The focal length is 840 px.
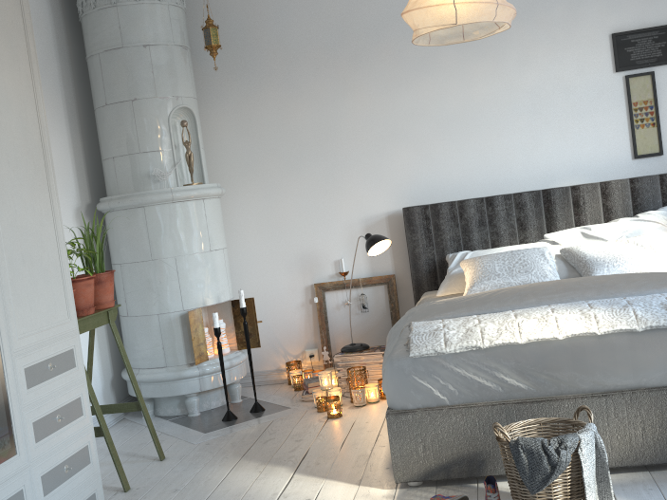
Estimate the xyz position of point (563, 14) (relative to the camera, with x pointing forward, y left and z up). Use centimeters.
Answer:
(510, -139, 143)

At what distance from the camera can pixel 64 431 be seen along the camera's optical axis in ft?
10.2

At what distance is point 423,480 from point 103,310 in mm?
1742

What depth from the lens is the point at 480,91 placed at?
17.1 feet

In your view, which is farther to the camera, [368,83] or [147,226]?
[368,83]

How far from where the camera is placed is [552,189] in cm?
503

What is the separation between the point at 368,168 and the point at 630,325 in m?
2.57

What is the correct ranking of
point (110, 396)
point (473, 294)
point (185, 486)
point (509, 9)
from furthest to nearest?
point (110, 396)
point (473, 294)
point (185, 486)
point (509, 9)

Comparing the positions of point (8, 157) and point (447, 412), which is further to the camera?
point (447, 412)

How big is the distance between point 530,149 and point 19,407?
137 inches

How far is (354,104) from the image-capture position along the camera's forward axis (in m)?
5.35

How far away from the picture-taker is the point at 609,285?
3.85 meters

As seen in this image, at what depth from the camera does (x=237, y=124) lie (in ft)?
18.0

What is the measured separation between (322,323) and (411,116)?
4.72 feet

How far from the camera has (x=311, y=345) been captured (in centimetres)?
553

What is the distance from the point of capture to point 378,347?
16.8 ft

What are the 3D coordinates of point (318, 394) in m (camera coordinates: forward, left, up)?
(4.72, 0.09, -0.81)

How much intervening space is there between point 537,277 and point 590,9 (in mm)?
1798

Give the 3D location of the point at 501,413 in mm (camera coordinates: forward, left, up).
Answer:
(3155, -629, -611)

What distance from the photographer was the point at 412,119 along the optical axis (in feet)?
17.4

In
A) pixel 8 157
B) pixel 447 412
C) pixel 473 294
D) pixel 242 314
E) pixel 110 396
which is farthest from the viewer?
pixel 110 396

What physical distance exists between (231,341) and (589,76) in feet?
8.89

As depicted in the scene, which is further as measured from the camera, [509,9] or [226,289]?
[226,289]
